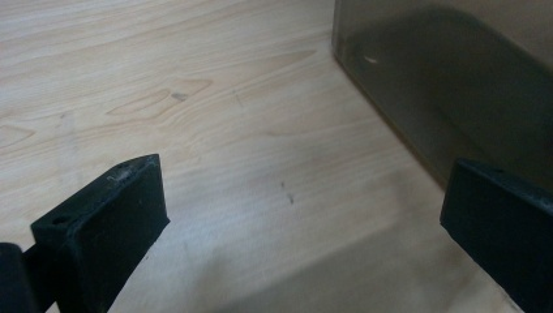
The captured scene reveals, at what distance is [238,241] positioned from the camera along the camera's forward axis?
0.404 ft

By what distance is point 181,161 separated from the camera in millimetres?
144

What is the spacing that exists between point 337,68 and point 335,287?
0.130m

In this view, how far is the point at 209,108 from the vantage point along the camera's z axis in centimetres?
16.2

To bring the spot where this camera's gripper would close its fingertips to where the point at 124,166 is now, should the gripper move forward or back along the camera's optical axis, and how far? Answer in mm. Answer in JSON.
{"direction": "back", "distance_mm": 38}

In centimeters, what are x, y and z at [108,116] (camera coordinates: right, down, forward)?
(-9.4, -2.2, 15.8)

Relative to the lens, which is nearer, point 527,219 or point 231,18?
point 527,219

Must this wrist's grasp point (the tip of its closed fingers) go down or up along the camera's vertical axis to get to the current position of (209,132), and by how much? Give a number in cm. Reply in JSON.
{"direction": "up", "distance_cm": 2.1}

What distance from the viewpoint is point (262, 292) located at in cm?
11.3

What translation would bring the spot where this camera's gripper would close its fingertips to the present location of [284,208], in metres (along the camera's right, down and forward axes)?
(-0.006, 0.016, 0.018)

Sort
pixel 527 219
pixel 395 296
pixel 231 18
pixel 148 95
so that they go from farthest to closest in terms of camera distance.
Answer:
1. pixel 231 18
2. pixel 148 95
3. pixel 395 296
4. pixel 527 219

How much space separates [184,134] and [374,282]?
4.56 inches

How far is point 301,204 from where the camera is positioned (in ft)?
0.436

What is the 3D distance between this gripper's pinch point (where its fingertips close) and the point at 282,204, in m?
0.025

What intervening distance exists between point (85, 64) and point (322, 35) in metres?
0.158

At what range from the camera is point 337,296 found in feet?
0.369

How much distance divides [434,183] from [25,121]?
220mm

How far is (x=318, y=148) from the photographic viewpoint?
14.9 cm

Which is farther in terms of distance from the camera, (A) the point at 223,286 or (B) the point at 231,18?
(B) the point at 231,18

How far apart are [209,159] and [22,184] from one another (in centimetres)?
8.9

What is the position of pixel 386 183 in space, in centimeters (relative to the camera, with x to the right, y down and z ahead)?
(5.4, 1.3, 13.9)

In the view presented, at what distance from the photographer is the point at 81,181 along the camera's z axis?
0.137 metres

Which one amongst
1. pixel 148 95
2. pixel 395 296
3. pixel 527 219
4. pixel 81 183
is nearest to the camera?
pixel 527 219

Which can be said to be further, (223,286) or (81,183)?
(81,183)

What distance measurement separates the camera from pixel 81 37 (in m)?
0.194

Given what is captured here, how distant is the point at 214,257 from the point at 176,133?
2.75 inches

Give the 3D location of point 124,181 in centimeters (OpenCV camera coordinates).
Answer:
(-3.7, 0.6, 6.9)
